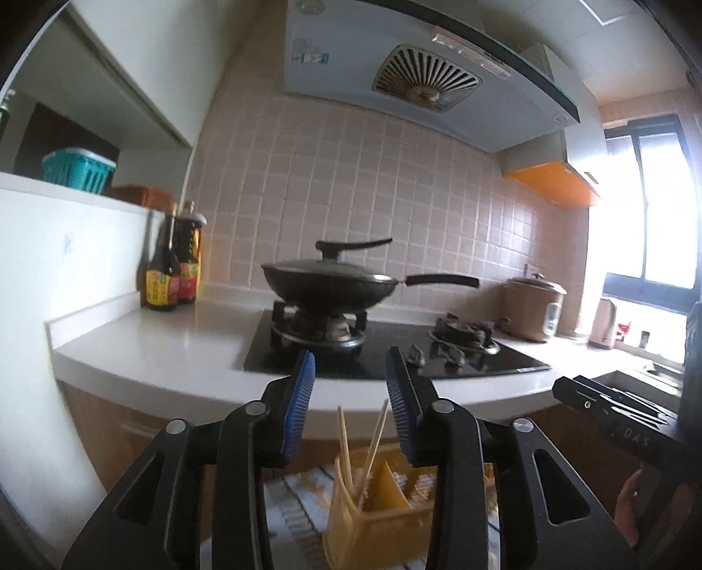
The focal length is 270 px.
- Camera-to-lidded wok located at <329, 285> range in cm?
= 50.2
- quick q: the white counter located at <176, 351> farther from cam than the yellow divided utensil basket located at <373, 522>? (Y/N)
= Y.
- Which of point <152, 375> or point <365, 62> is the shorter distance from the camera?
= point <152, 375>
